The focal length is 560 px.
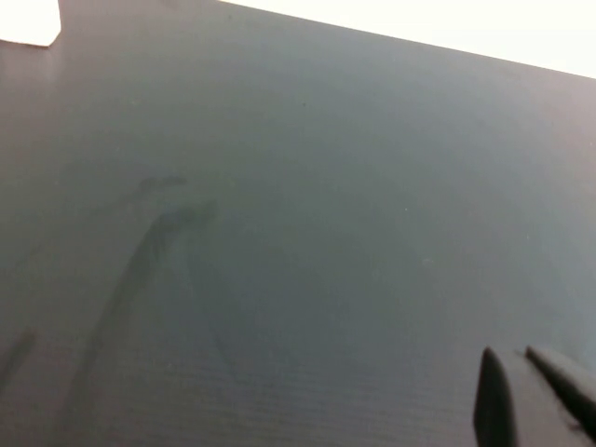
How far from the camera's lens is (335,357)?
249 mm

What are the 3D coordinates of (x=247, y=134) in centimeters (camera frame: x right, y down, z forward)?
(-2.8, -6.2, 36.5)

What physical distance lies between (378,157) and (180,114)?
0.133m

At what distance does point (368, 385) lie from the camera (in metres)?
0.242

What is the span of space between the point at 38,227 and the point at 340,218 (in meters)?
0.156

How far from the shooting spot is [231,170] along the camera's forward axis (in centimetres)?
33.2

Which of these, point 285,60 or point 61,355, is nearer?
point 61,355

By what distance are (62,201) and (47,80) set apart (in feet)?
0.394

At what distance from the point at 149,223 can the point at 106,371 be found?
87mm

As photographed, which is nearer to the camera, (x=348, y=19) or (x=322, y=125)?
(x=322, y=125)

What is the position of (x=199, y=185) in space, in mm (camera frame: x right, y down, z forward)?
(-51, -25, 316)

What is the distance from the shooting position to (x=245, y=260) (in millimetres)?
281

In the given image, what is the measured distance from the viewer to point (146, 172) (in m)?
0.315

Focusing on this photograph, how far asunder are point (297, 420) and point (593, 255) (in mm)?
224

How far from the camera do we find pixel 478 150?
16.08 inches

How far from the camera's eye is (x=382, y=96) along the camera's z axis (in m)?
0.442

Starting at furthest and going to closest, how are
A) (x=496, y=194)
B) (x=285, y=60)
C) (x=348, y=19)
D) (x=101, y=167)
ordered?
1. (x=348, y=19)
2. (x=285, y=60)
3. (x=496, y=194)
4. (x=101, y=167)

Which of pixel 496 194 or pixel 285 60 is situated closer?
pixel 496 194

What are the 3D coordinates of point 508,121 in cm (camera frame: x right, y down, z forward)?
(17.4, -8.7, 45.2)

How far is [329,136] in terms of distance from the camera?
38.2 centimetres

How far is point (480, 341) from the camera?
0.273 metres

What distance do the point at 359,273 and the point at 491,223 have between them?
10.6 centimetres

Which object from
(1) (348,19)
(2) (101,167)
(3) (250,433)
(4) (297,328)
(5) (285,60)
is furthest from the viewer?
(1) (348,19)
